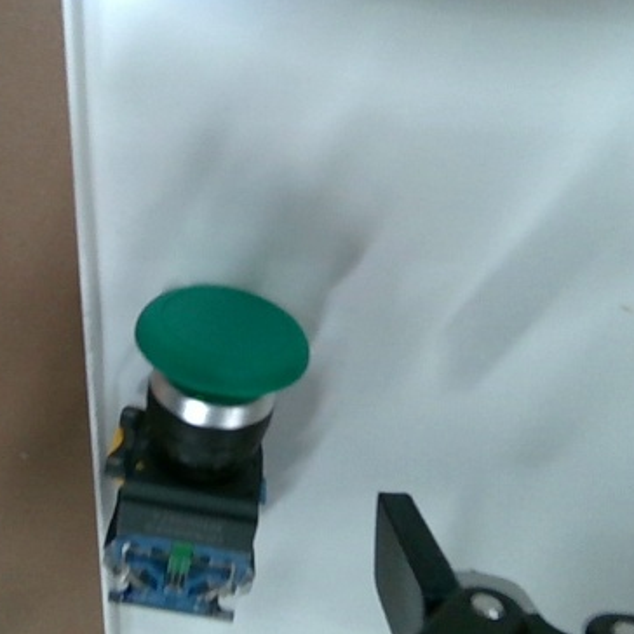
> Give your best guess for how wide the green-capped button is.
[A] 25 mm
[B] 48 mm
[C] 13 mm
B
> How far is the green-capped button from me, looking through this camera?
[A] 57 mm
[B] 31 mm
[C] 189 mm
[D] 103 mm
C
